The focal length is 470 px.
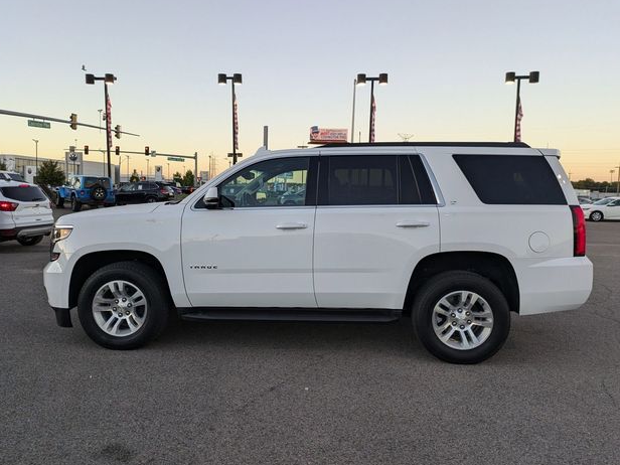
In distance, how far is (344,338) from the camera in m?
5.02

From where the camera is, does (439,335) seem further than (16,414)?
Yes

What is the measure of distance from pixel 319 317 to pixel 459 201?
63.9 inches

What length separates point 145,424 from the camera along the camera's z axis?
3.14 m

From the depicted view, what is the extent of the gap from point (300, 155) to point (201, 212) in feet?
3.53

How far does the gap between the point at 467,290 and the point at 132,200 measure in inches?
1112

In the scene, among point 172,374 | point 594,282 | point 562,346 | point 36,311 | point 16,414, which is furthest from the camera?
point 594,282

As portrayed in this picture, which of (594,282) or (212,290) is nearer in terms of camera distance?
(212,290)

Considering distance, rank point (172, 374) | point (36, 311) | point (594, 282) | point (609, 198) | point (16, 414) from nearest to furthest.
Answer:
point (16, 414) → point (172, 374) → point (36, 311) → point (594, 282) → point (609, 198)

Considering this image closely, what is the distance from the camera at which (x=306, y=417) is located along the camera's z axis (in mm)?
3268

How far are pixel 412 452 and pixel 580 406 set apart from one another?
1497 mm

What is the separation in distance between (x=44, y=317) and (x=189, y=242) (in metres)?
2.62

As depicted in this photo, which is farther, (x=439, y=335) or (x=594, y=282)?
(x=594, y=282)

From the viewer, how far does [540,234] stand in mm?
4162

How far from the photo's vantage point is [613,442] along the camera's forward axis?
2.97m

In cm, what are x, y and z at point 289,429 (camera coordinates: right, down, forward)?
(-13, 128, 310)

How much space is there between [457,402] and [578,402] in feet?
2.95

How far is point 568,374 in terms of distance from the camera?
4.08 meters

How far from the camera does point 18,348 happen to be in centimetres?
455

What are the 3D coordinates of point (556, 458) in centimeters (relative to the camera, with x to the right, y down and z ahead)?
(144, 132, 280)

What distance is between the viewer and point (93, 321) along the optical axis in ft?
14.6

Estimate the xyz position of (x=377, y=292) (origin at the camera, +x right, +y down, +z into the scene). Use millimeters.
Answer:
(606, 534, 4243)

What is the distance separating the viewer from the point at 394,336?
5086mm
